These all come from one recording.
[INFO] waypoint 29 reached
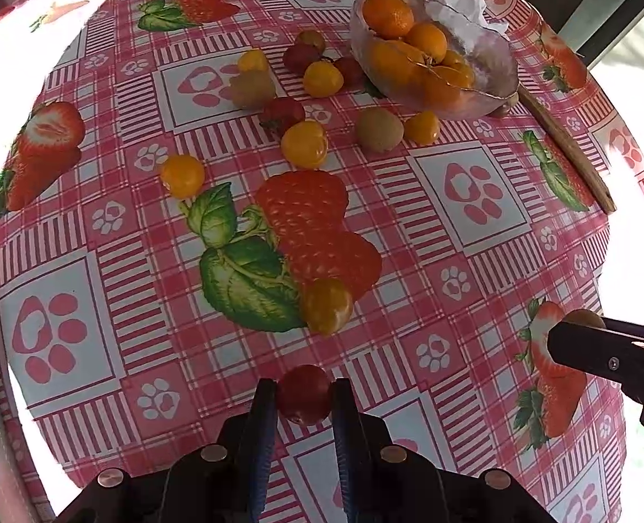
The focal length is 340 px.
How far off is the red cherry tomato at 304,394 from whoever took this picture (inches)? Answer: Approx. 4.4 inches
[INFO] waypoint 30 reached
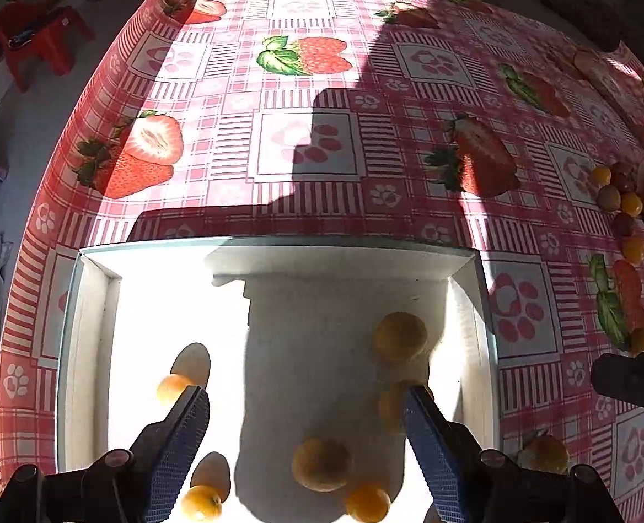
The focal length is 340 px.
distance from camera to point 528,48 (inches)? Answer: Approx. 13.5 inches
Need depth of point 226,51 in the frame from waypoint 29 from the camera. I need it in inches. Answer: Approx. 8.0 inches
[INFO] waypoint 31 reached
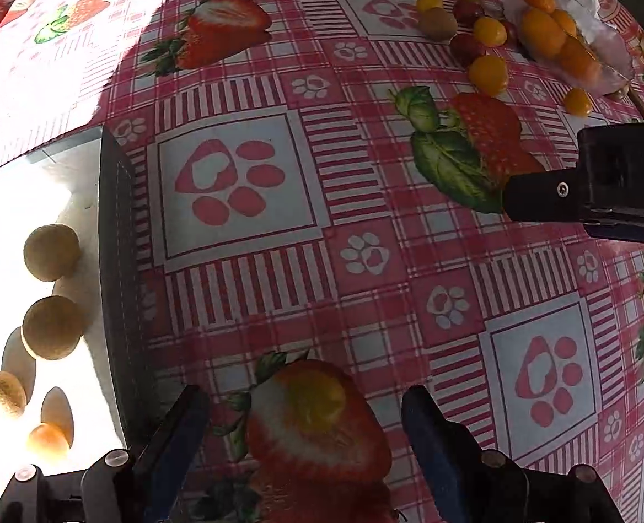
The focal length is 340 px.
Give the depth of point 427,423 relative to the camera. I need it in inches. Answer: Approx. 3.4 inches
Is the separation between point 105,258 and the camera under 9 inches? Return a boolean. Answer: True
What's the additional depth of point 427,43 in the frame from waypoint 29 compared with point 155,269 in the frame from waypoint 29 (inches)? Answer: Approx. 2.5 inches
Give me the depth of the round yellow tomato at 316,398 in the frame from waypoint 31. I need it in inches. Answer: Approx. 4.2 inches
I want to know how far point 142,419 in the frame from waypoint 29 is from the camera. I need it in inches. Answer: Approx. 4.7 inches
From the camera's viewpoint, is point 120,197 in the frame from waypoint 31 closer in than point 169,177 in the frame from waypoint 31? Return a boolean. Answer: True
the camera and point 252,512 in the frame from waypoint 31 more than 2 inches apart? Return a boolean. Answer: True
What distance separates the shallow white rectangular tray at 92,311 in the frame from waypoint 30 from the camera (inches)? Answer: Approx. 6.0 inches
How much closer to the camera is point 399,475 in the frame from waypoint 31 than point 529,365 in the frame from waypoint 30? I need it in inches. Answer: 2.3 inches
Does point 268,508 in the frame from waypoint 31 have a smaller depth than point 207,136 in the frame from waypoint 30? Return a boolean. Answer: True
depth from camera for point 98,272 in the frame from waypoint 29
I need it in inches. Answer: Approx. 5.4 inches
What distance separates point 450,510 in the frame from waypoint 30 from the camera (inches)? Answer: Approx. 2.5 inches
